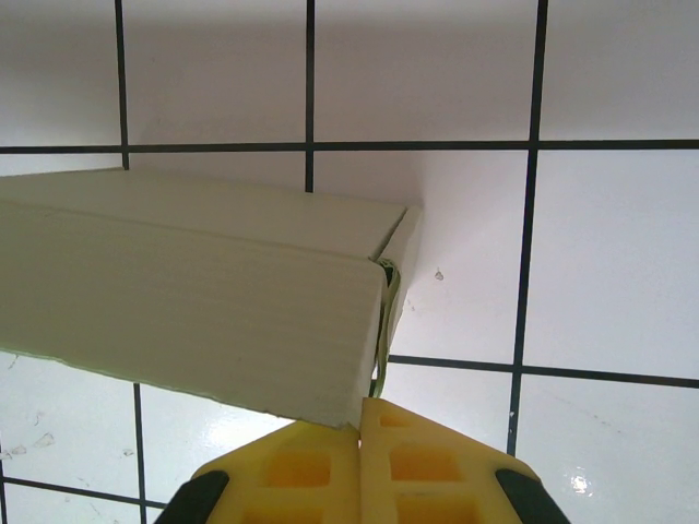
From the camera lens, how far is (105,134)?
224mm

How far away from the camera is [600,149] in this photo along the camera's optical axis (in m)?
0.180

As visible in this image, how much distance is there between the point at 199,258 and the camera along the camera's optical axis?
10.0 cm

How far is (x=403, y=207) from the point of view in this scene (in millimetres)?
192

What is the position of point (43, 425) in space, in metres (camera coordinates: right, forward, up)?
(-0.184, 0.257, -0.095)

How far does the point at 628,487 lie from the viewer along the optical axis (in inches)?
7.66

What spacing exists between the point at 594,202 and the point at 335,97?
12.3cm

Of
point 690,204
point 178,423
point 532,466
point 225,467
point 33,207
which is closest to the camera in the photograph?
point 225,467

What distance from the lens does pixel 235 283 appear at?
0.308 feet

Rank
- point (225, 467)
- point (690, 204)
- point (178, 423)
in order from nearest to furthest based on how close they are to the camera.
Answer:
1. point (225, 467)
2. point (690, 204)
3. point (178, 423)

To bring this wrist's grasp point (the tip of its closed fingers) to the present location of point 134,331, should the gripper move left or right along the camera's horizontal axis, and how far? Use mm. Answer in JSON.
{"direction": "left", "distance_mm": 45}

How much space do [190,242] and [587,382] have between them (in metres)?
0.180

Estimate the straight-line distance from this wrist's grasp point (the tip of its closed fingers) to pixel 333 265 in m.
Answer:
0.035

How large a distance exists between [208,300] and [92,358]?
24 millimetres

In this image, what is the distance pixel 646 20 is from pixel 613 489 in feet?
0.664

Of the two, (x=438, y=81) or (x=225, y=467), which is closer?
(x=225, y=467)

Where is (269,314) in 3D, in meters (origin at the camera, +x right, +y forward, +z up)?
(-0.016, 0.087, -0.010)

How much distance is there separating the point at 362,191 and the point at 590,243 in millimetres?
103

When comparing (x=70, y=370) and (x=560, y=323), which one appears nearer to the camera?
(x=560, y=323)

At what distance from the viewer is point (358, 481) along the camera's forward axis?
6.1cm

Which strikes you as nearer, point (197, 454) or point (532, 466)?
point (532, 466)

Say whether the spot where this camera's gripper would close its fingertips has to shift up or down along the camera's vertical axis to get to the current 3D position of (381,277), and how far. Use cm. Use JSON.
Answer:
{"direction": "up", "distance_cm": 3.2}

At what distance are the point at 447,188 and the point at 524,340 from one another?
0.254 ft

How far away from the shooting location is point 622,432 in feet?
0.631

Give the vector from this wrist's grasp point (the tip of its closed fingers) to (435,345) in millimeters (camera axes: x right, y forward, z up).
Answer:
(39, 111, -3)

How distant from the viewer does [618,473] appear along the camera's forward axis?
0.195m

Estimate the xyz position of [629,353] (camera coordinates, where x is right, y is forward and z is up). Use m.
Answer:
(0.123, 0.187, -0.038)
